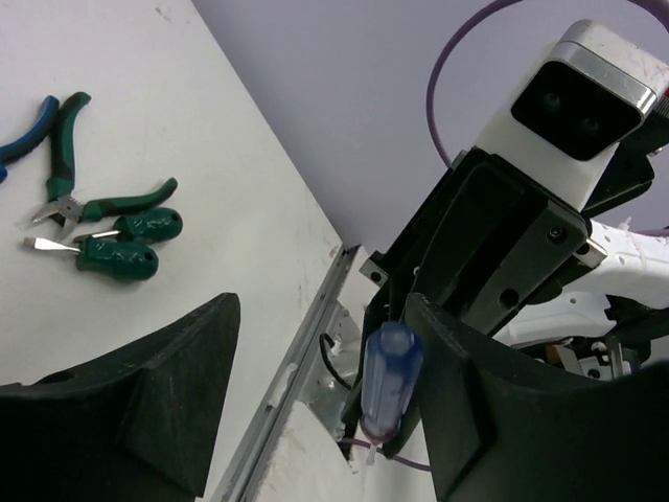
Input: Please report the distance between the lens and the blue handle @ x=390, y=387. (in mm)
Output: Its depth is about 118 millimeters.
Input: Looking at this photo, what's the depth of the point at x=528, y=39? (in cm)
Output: The camera is 58.0 centimeters from the point at x=528, y=39.
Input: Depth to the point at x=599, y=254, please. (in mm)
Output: Close to 185 millimeters.
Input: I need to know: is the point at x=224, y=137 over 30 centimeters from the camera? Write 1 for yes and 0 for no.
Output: 1
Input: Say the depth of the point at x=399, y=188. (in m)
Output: It's roughly 0.734 meters from the lens.
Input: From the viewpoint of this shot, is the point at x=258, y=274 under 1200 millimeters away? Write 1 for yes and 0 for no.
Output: 1
